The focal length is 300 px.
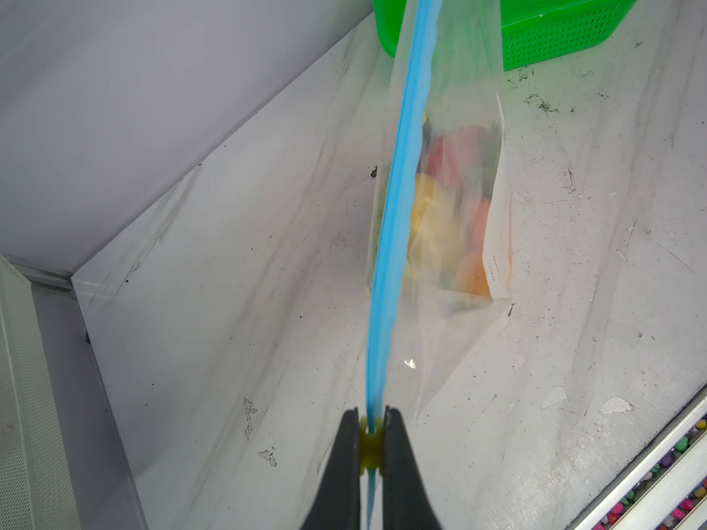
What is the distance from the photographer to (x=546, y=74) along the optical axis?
1.404 ft

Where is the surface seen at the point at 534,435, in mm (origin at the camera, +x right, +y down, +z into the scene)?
(194, 170, 308)

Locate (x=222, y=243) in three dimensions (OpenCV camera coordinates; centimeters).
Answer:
(-21.3, -3.3, 50.5)

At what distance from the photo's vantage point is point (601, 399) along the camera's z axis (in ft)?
0.981

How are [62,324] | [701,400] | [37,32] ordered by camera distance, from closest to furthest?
[701,400], [37,32], [62,324]

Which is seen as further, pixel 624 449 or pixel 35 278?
pixel 35 278

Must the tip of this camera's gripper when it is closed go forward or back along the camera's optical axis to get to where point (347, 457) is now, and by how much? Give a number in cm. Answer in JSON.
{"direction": "back", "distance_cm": 1.9}

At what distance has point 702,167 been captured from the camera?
0.332 meters

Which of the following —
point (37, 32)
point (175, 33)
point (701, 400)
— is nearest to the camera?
point (701, 400)

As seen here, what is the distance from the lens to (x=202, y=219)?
532mm

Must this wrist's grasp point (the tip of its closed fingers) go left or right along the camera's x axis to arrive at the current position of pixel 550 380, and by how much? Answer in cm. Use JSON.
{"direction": "right", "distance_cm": 21.2}

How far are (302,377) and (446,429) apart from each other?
0.616 ft

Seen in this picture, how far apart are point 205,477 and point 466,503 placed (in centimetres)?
32.2

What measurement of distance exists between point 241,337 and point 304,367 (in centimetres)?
10.9

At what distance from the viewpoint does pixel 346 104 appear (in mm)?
519

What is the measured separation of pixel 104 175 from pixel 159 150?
3.64 inches

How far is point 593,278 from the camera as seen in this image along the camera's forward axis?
1.091 feet

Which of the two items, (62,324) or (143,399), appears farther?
(62,324)

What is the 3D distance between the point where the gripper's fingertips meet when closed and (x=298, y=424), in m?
0.329

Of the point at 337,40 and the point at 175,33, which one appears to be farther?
the point at 337,40

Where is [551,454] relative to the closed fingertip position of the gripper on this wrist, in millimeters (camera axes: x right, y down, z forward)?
(200, 134, 204)

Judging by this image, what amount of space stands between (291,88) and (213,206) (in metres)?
0.252

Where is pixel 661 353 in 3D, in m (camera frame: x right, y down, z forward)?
(0.325, 0.087, 0.294)

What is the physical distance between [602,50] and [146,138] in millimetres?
733

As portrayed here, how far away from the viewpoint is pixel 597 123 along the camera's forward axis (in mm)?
385

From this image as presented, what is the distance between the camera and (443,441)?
33.1 cm

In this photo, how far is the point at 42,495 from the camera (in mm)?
255
